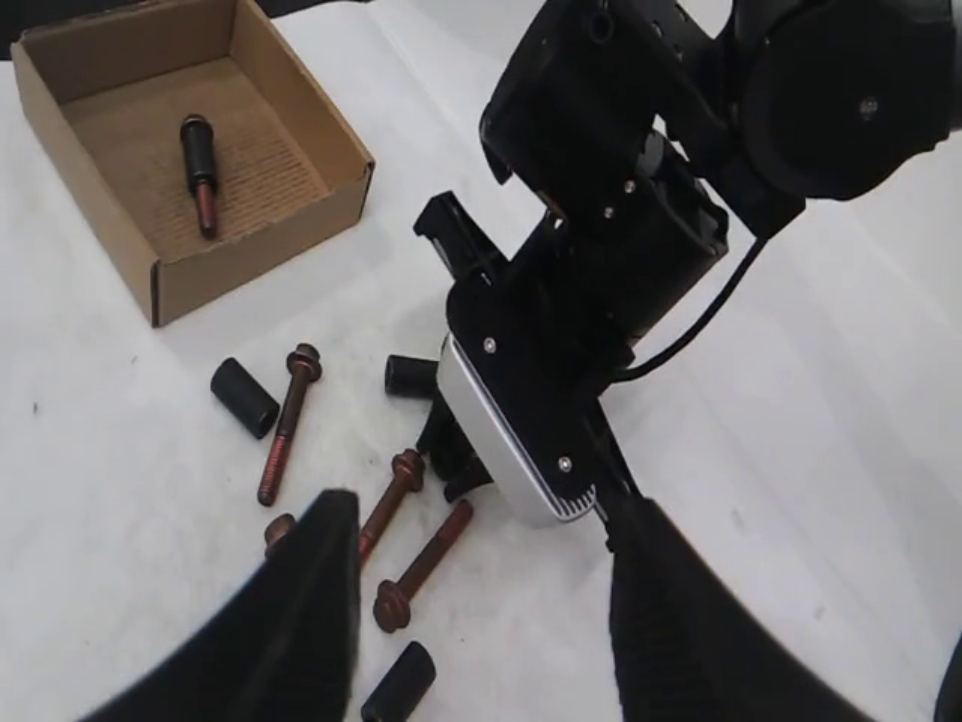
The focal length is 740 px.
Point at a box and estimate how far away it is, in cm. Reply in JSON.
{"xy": [90, 166], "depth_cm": 33.3}
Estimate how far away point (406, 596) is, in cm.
31.1
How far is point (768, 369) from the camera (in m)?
0.458
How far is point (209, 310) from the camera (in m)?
0.367
